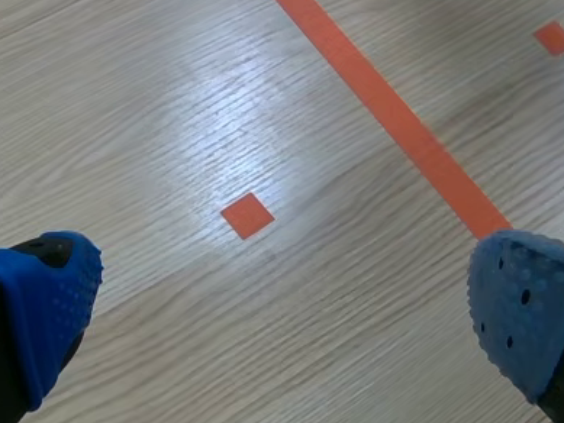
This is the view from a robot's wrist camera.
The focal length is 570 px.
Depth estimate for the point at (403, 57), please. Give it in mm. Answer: The point at (403, 57) sits 338 millimeters from the camera.
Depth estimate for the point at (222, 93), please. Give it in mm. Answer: The camera sees the point at (222, 93) at a depth of 320 millimeters.
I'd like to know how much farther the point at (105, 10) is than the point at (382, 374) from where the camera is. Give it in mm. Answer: Compared with the point at (382, 374), the point at (105, 10) is farther from the lens by 68 millimeters.
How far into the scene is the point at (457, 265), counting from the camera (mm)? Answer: The depth of the point at (457, 265) is 291 millimeters.
